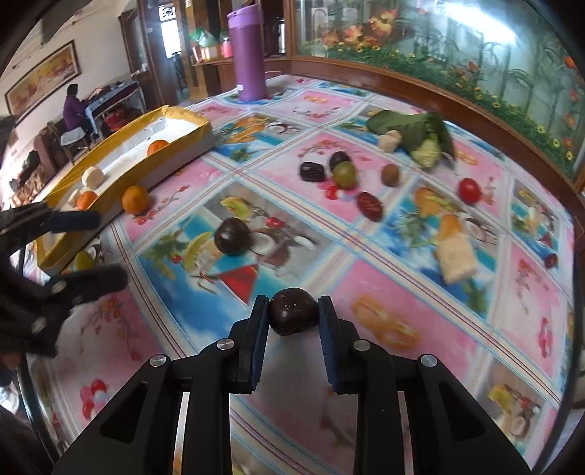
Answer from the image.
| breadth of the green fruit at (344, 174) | 2.3 centimetres |
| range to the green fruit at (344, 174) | 19.8 centimetres |
